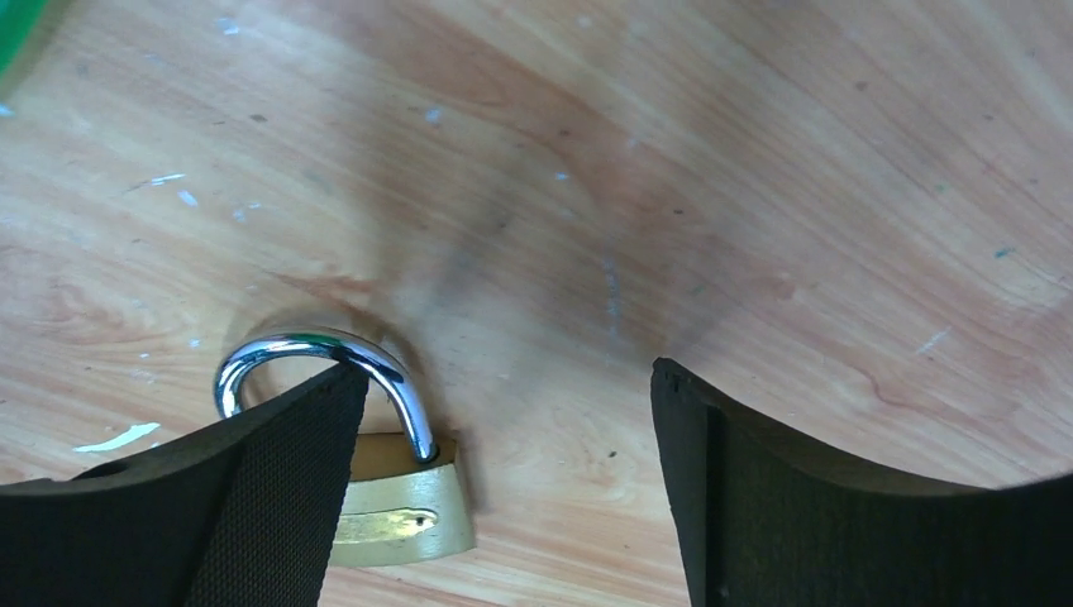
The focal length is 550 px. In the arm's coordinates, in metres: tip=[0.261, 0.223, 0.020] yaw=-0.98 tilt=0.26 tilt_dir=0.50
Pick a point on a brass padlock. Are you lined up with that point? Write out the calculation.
Brass padlock: pixel (404, 525)
Going straight down, the gripper lands at: (509, 364)
Offset right in the picture ~ -0.034 m
Offset up in the picture ~ -0.054 m
Picture right, in the arm's axes = (cos(yaw), sin(yaw)) = (cos(-0.98), sin(-0.98)) = (0.557, -0.830)
Picture up, in the arm's axes = (-sin(yaw), cos(yaw)) = (0.830, 0.557)
Move = offset right * picture right + offset up * picture up = -0.034 * (0.557, -0.830) + (-0.054) * (0.830, 0.557) = (-0.064, -0.002) m
Target = tip + move = (0.261, 0.223) + (-0.064, -0.002) = (0.197, 0.221) m
Distance to move = sqrt((-0.064)**2 + (-0.002)**2) = 0.064 m
Lined up (within 0.02 m)? 0.064 >= 0.02, so no
